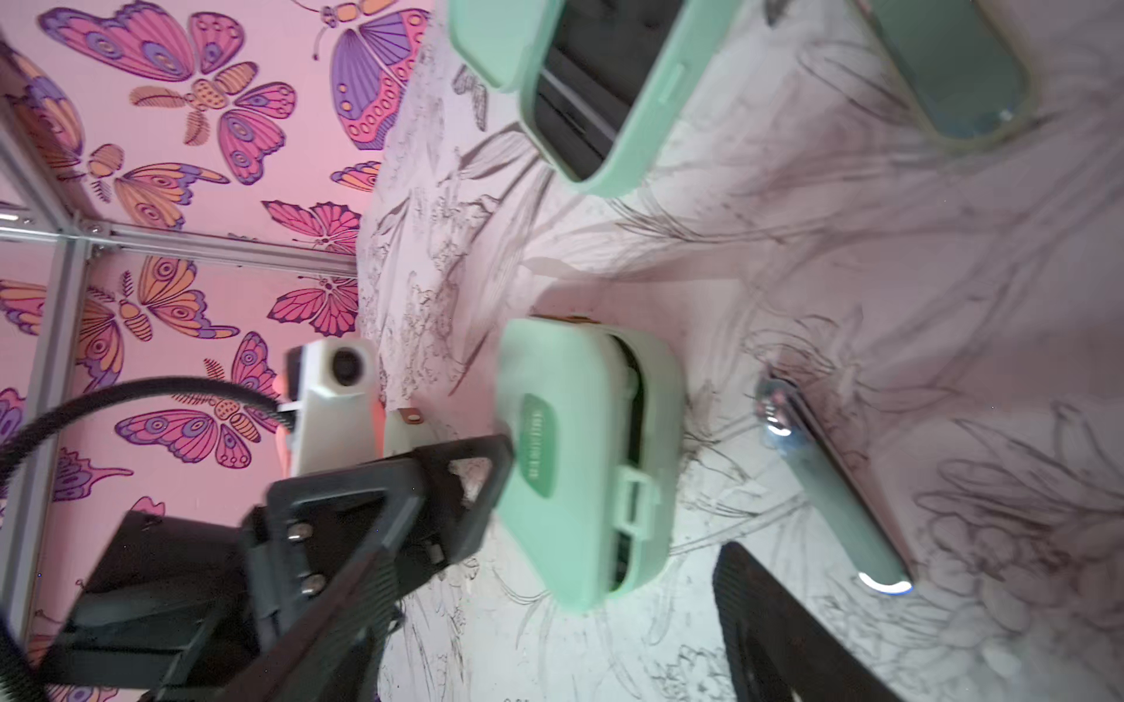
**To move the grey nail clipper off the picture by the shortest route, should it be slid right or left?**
right

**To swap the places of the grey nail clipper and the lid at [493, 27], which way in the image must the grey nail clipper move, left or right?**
left

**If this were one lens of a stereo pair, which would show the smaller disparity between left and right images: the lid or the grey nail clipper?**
the lid

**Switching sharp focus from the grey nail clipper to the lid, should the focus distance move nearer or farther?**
farther

